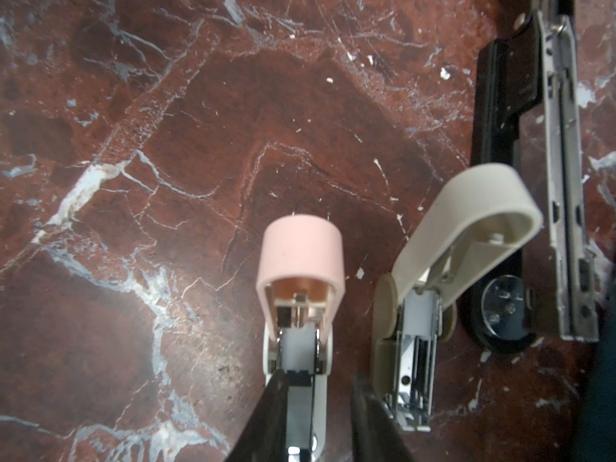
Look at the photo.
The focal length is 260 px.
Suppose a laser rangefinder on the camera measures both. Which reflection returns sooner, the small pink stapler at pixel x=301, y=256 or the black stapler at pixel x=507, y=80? The small pink stapler.
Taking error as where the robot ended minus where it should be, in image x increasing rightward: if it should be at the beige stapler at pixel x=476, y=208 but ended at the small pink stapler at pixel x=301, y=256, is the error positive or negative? Negative.
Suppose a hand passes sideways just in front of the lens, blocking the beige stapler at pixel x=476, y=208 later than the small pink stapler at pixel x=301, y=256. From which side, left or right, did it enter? Left.
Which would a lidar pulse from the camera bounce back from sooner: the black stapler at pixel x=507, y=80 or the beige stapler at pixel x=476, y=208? The beige stapler.
